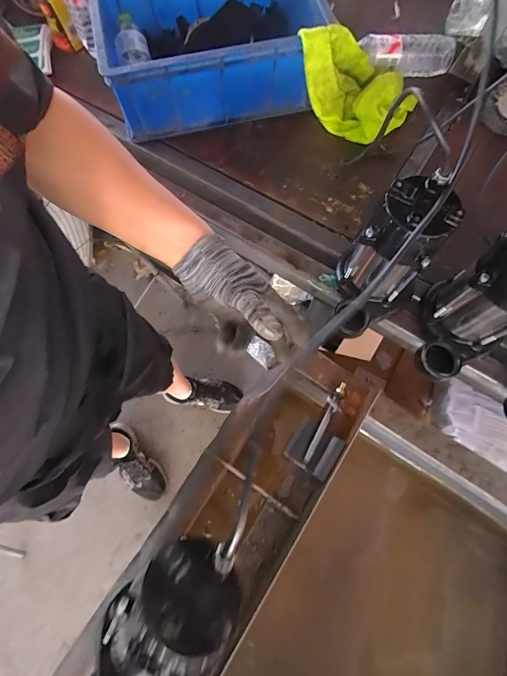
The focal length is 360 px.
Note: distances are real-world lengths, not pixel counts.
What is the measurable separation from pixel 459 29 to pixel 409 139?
21.3 cm

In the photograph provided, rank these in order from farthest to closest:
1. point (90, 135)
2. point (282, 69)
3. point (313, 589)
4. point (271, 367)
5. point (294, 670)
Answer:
point (313, 589), point (294, 670), point (282, 69), point (271, 367), point (90, 135)

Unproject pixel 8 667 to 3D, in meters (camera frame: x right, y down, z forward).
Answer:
(-0.744, 0.990, 1.131)

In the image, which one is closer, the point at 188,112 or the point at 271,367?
the point at 271,367

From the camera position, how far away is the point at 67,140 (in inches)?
13.10

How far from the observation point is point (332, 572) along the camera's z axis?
75.2 centimetres

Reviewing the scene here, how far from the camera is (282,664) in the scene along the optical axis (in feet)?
2.189

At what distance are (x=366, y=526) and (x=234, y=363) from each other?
0.484 meters

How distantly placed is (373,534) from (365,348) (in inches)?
19.03

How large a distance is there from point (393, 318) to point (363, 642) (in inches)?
22.93

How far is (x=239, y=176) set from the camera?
649mm

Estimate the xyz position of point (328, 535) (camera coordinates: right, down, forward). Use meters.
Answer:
(0.153, 0.403, 0.782)

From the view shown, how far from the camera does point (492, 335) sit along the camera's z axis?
49.3cm

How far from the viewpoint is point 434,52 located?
2.166 feet

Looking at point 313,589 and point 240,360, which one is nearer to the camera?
point 240,360

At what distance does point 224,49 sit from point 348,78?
0.789 feet

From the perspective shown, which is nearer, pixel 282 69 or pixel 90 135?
pixel 90 135

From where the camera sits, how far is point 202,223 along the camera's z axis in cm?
38.9

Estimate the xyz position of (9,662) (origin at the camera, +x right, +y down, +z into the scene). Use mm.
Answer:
(-748, 982, 1138)

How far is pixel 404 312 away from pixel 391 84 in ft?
1.393

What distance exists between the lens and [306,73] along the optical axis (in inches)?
23.53

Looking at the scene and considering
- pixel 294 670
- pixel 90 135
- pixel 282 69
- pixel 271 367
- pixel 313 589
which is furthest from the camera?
pixel 313 589

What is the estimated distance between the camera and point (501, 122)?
0.645 meters
